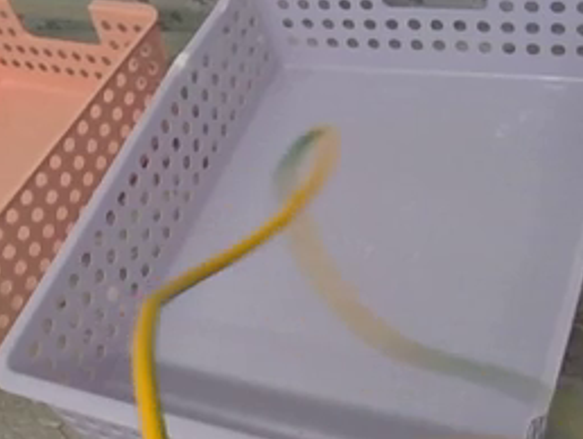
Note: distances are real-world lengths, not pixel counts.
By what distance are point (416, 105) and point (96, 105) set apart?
20.4 centimetres

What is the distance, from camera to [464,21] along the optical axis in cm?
56.5

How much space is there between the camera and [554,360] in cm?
34.7

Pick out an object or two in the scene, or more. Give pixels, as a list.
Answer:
- yellow cable (148,394)

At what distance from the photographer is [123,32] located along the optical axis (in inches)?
24.05

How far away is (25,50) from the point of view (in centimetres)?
68.5

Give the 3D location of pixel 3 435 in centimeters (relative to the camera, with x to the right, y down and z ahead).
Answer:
(-16.5, 12.4, 48.9)

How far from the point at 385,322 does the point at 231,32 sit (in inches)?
8.78

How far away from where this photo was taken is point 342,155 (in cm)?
56.8

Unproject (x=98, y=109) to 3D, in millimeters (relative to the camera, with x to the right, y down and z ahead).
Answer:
(-121, -68, 550)

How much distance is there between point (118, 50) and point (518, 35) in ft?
0.885

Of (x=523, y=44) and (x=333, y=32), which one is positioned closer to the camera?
(x=523, y=44)

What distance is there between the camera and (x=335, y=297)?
1.621ft

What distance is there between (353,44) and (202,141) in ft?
0.421

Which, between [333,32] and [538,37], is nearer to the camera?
[538,37]

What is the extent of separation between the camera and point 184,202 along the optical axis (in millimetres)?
549

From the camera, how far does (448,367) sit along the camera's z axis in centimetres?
44.8
